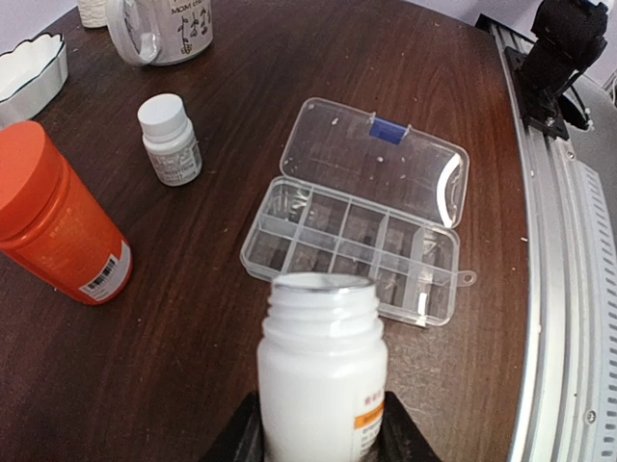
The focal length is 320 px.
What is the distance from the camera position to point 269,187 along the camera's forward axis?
220mm

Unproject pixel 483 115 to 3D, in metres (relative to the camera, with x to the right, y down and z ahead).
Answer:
(0.175, -0.133, 0.295)

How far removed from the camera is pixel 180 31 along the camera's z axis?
0.795 feet

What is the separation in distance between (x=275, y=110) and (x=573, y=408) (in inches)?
13.25

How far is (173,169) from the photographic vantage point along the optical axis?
0.640 ft

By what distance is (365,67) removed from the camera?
30.3 centimetres

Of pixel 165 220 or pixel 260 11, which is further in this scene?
pixel 260 11

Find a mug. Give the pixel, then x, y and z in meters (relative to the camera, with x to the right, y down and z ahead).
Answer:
(159, 29), at (-0.145, -0.195, 0.231)

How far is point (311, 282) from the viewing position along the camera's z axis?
2.80 inches

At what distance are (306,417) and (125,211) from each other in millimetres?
197

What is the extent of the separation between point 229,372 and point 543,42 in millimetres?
458

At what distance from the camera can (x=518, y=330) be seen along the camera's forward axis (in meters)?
0.192

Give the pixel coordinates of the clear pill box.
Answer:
(357,245)

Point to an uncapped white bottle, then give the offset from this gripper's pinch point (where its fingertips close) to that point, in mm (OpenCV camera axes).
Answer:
(324, 372), offset (0, -26, -29)

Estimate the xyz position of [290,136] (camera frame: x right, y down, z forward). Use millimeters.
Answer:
(-21, -81, 241)

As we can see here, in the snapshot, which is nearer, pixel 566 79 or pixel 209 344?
pixel 209 344

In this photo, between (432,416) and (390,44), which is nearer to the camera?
(432,416)

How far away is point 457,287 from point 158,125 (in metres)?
0.212

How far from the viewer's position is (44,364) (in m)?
0.145

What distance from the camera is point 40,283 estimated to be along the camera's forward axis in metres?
0.167
